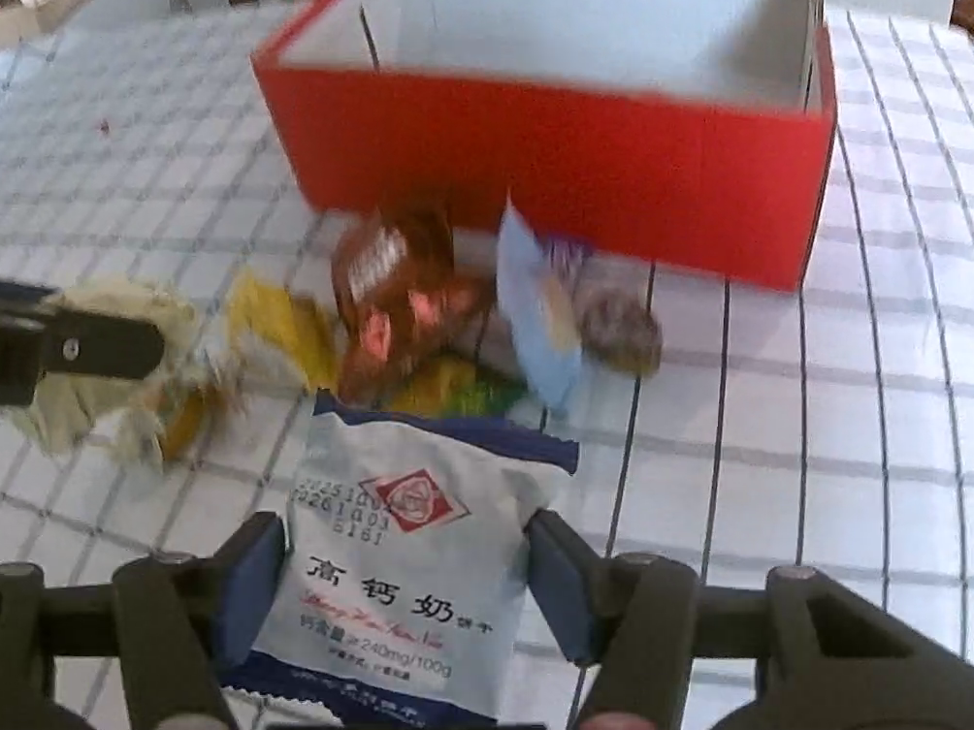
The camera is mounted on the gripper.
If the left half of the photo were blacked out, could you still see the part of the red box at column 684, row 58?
yes

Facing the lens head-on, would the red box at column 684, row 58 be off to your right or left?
left

